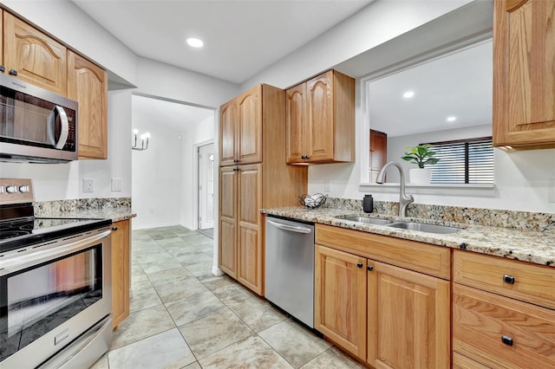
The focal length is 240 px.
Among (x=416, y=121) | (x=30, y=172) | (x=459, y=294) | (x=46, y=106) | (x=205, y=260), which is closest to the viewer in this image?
(x=459, y=294)

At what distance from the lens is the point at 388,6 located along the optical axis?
5.56 feet

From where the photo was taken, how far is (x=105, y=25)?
2.10m

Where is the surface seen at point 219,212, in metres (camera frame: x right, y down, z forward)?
(-0.74, 0.36, 3.10)

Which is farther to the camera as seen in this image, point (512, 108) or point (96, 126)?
point (96, 126)

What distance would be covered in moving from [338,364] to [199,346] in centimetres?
99

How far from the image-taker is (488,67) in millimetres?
2010

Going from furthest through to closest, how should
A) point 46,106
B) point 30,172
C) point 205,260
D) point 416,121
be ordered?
point 205,260 → point 416,121 → point 30,172 → point 46,106

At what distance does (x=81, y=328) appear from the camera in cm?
147

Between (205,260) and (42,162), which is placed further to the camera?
(205,260)

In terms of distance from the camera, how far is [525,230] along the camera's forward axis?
1390 millimetres

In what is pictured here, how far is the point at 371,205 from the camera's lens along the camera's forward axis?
2.10 m

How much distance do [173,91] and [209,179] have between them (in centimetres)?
330

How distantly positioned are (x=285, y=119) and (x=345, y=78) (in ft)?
2.31

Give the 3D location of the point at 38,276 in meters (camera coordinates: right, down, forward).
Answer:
(-1.25, 0.48, 1.26)

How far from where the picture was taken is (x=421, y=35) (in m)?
1.66

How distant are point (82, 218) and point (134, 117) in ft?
15.7

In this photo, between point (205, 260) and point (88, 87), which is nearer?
point (88, 87)

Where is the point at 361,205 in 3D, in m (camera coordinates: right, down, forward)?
(0.78, 0.20, 2.25)

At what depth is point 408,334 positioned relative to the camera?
1.31 meters

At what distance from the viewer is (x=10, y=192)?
5.48ft

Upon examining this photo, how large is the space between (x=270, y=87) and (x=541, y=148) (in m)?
2.09

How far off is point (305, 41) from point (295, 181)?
1.40 m
